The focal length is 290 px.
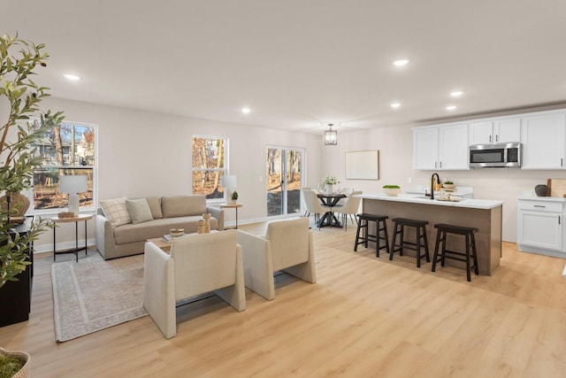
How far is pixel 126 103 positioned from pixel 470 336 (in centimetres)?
569

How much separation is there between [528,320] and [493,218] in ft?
5.13

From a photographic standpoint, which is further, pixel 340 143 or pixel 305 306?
pixel 340 143

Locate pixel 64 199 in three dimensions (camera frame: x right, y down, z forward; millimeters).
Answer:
(-3747, 182, 5035)

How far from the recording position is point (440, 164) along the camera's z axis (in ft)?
20.4

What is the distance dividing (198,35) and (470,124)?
213 inches

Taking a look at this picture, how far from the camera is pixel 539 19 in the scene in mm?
2328

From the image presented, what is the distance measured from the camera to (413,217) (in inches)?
181

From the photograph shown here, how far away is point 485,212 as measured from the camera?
12.5 feet

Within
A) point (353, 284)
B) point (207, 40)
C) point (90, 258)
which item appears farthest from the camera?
point (90, 258)

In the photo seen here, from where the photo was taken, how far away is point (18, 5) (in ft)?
7.18

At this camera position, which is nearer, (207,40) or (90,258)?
(207,40)

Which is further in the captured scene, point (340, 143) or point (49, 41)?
point (340, 143)

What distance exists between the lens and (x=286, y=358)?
7.13 ft

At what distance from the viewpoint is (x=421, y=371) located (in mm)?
2025

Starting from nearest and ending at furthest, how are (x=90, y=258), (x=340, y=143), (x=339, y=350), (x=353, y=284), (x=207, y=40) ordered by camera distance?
(x=339, y=350) < (x=207, y=40) < (x=353, y=284) < (x=90, y=258) < (x=340, y=143)

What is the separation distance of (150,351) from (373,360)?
65.8 inches

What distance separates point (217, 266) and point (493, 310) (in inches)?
107

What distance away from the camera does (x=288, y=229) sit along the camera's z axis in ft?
10.8

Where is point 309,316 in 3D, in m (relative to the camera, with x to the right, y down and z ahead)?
(0.25, 1.20, 2.77)

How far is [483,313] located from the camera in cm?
280

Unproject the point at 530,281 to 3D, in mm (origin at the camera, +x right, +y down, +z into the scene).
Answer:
(3045, 1133, 3623)

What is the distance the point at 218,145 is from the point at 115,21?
4.54 meters
